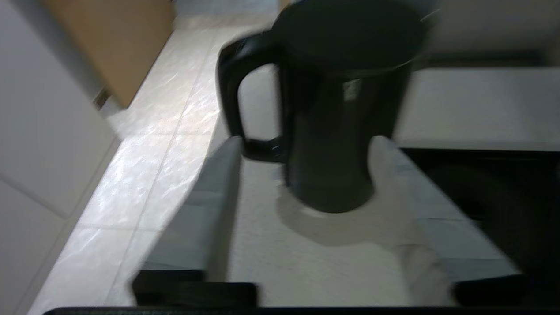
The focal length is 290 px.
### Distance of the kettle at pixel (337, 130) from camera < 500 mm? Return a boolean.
true

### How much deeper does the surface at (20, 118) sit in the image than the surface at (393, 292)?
832 mm

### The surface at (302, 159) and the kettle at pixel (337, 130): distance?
65 mm

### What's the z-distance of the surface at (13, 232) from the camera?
1121 mm

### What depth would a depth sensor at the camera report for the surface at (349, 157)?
273 mm

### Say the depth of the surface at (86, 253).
1318 mm

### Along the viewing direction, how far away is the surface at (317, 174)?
305 mm

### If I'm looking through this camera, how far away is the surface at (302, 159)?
299 mm

